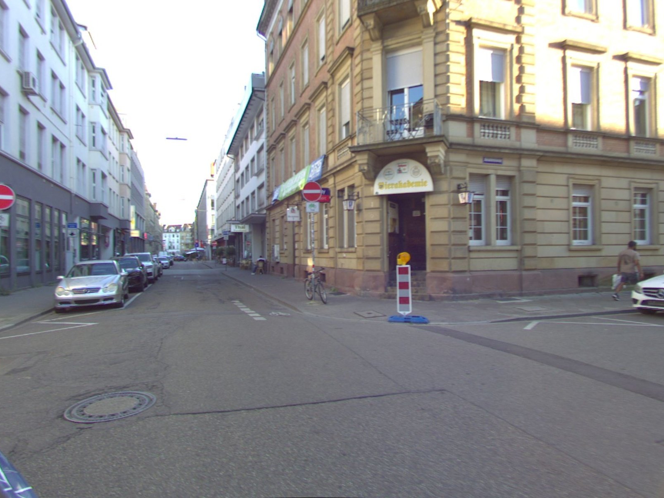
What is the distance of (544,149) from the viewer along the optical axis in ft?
44.0

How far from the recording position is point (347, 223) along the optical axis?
48.2 ft

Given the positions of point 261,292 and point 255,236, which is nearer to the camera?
point 261,292

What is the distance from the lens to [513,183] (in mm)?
13193

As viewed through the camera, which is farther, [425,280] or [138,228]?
[138,228]

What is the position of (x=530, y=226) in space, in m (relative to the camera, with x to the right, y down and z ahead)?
(6.15, -0.68, 13.05)

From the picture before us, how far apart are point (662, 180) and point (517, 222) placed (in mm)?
6753

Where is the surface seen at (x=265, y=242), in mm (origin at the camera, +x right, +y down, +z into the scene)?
(-4566, -470, 28463)

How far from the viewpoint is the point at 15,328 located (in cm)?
904

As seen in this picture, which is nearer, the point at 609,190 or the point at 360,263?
the point at 360,263

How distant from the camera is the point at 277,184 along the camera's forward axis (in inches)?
1007

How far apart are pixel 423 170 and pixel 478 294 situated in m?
3.88

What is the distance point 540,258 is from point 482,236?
220 cm

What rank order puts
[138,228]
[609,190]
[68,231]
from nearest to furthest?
[609,190], [68,231], [138,228]

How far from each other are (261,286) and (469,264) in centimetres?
1032

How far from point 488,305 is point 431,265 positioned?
1.86 metres

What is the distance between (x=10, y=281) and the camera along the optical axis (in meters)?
15.7

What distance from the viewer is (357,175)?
44.4ft

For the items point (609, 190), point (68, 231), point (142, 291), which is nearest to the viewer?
point (609, 190)

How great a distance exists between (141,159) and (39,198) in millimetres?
52125

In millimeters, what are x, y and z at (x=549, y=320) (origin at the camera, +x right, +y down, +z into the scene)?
(5003, 1609, 9733)

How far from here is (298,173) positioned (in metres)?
20.4

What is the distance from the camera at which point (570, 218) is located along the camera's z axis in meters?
13.8
